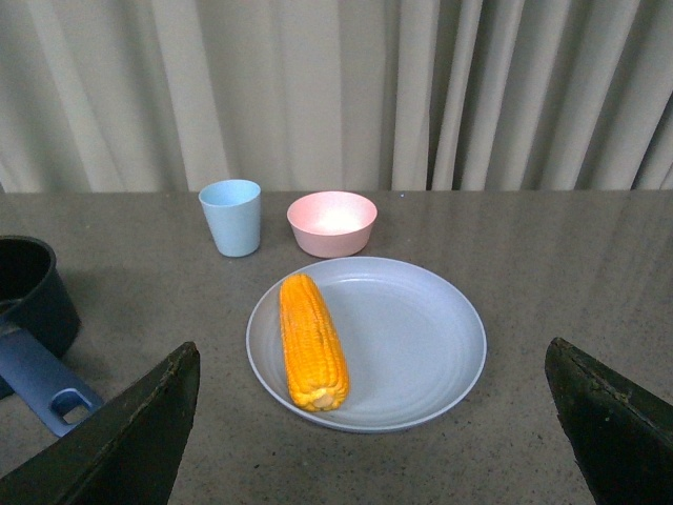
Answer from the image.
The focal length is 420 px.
Input: Suppose the pot handle at [38, 378] was accidentally set down in the corn at [319, 384]'s spot. To return it, should it go right or left in this view? Return JSON.
Output: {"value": "left"}
Input: Suppose a robot labels objects in order along a horizontal pass, and the corn at [319, 384] gets a later label than the pot handle at [38, 378]. Did it start at the left or right? Return JSON.
Output: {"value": "left"}
